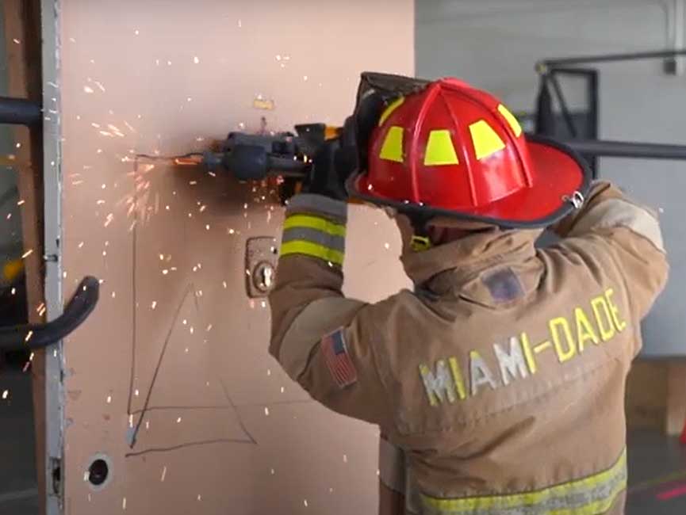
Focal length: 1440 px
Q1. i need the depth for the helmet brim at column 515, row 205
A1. 2.03 m

